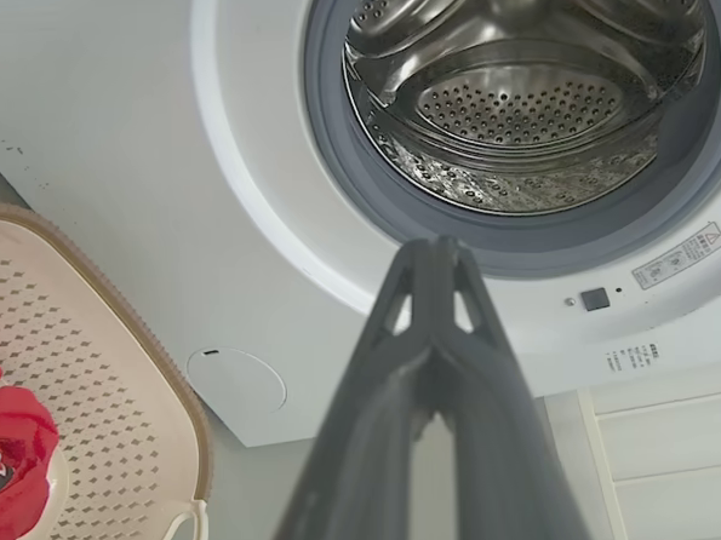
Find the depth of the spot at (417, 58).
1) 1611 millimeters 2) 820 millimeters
2
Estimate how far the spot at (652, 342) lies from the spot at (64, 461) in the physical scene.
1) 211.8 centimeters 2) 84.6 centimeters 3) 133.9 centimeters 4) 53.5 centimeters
4
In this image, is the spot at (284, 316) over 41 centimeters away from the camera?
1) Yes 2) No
1
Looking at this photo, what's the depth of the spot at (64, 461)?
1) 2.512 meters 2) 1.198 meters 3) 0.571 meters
3
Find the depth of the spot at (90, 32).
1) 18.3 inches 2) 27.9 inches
1
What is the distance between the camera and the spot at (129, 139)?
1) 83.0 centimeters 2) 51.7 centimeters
2
